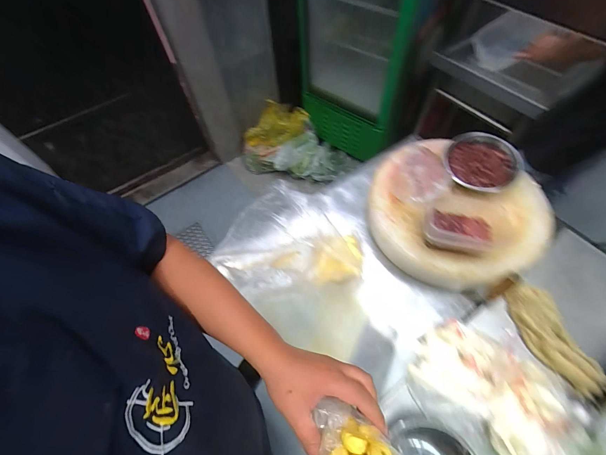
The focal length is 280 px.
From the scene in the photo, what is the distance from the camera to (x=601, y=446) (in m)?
0.43

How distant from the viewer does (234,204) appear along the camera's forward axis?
5.656 ft

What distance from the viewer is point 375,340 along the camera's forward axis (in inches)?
24.31

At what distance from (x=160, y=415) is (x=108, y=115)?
5.254ft

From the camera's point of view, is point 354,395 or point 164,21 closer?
point 354,395

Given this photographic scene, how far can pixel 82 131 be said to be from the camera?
136.9 centimetres

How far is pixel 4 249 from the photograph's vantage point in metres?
0.18

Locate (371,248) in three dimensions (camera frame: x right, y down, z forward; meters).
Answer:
(0.181, 0.055, 0.752)

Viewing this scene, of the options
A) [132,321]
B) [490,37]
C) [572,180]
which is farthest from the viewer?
[572,180]

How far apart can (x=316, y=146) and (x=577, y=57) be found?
1.20 meters

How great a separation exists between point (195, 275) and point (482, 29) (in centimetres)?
131.6

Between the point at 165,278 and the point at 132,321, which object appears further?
the point at 165,278

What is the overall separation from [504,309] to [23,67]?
71.71 inches

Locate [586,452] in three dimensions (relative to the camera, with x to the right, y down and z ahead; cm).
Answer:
(44.2, 35.0, 44.3)

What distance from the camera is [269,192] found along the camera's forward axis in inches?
23.78

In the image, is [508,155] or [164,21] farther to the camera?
[164,21]

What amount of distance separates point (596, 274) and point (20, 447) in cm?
98.1

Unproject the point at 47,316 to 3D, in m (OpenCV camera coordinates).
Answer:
(-0.161, 0.056, 0.177)

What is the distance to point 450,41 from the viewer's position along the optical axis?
1.35m

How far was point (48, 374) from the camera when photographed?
165mm

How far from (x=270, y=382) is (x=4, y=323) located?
254 millimetres

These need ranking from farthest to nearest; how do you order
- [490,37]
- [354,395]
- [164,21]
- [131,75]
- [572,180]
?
[131,75] → [572,180] → [164,21] → [490,37] → [354,395]

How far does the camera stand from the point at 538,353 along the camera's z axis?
1.897ft
